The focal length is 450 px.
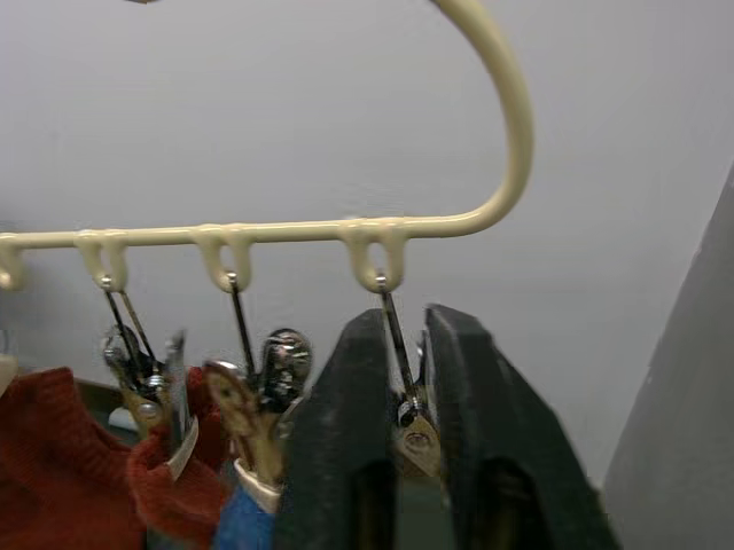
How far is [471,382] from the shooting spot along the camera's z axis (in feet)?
0.236

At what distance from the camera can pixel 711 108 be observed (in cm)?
61.3

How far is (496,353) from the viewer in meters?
0.080

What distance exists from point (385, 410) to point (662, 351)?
0.866 meters

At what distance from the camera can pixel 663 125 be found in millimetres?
637

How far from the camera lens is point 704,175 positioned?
65.2 cm

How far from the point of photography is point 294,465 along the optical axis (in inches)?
2.52

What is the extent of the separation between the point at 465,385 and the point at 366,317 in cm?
3.1

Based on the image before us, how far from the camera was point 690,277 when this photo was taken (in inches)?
27.77

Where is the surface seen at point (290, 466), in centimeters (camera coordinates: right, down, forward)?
(-1.1, 2.8, 6.4)

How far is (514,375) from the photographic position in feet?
0.250

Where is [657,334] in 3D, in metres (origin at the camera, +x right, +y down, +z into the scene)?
(0.499, 0.109, 0.762)

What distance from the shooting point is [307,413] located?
70 mm

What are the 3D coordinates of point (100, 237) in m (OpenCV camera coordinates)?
(-0.086, -0.011, 0.141)
